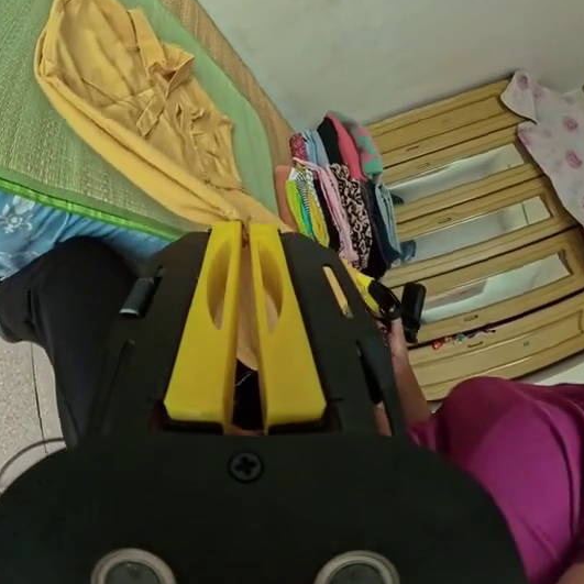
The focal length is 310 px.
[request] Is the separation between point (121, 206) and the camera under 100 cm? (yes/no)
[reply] yes
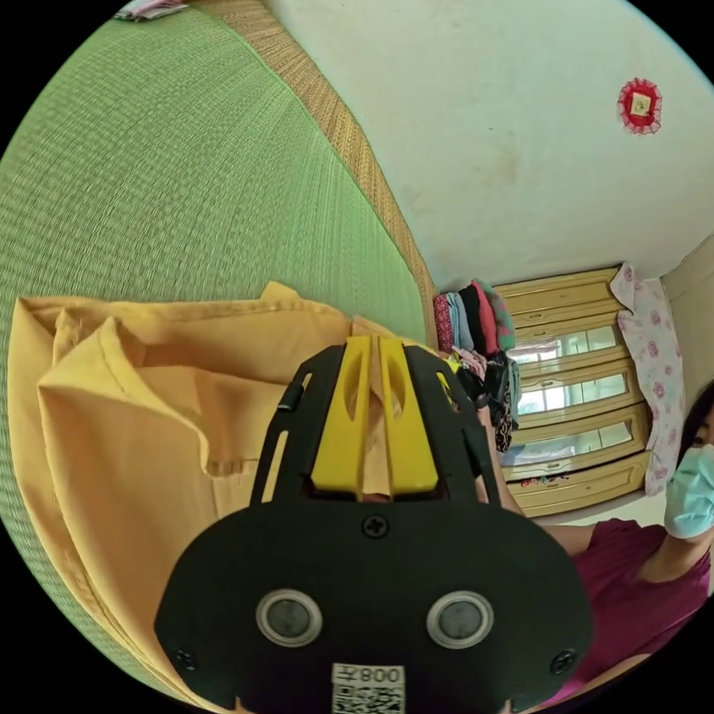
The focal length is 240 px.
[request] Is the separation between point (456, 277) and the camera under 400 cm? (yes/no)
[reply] yes
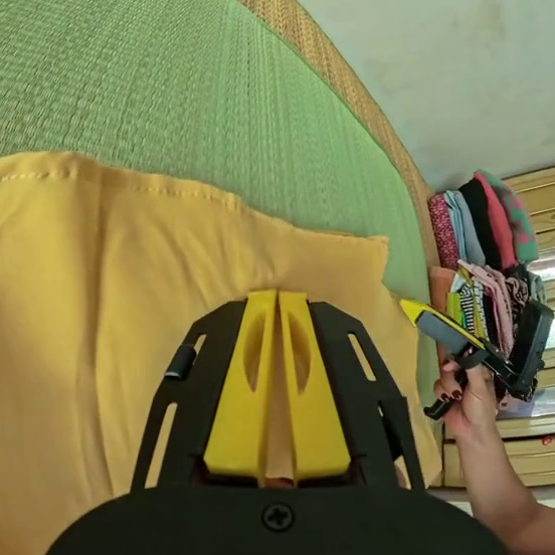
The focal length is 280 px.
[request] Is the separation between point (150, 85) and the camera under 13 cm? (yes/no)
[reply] no
